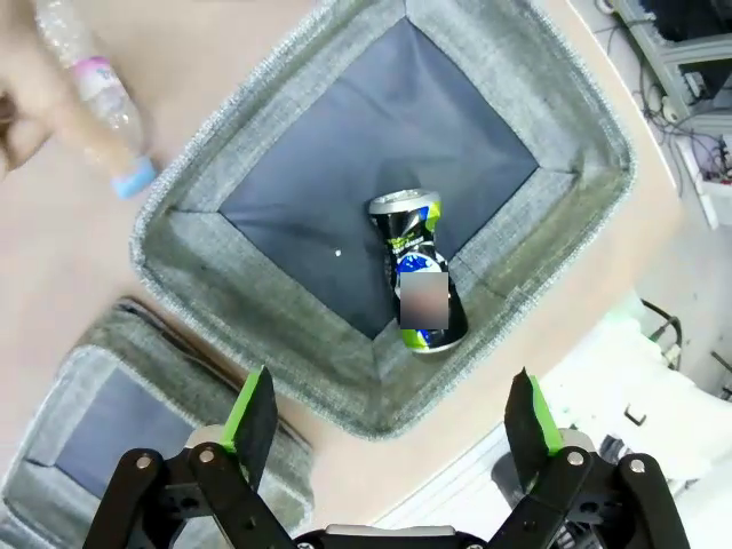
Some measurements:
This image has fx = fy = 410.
How far is the can at pixel (x=413, y=272) from me, looking through this camera?
Answer:
Approximately 0.281 metres.
Tell me how far into the scene point (x=145, y=189) sits, measured from the camera.
Answer:
0.278 metres.
How do point (x=233, y=225) and point (x=602, y=96) compare, which is closer to the camera?
Answer:
Point (x=602, y=96) is nearer.
How far away does point (x=421, y=352) sit from the point where this was shot?
Answer:
It's roughly 0.321 metres from the lens.
Would you say point (x=124, y=357) or point (x=273, y=286) is farther from the camera?
Answer:
Probably point (x=273, y=286).
Estimate the distance from the camera to point (x=136, y=364).
Answer:
Depth: 0.240 metres.
I need the actual distance from point (x=136, y=364) to the can at pixel (x=413, y=272), not the on-screen one.
Answer:
About 0.197 metres.
